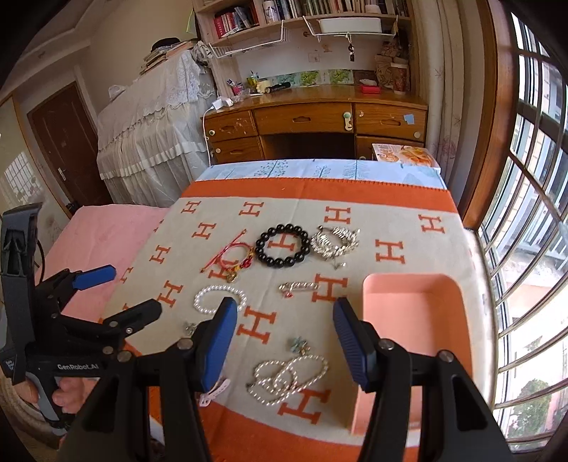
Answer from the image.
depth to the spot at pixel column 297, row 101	84.4 centimeters
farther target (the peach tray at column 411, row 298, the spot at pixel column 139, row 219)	The spot at pixel column 139, row 219
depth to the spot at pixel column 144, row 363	6.5 centimeters
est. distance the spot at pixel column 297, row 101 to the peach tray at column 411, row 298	95.2 centimeters
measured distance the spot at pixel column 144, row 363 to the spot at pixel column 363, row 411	21.8 centimeters
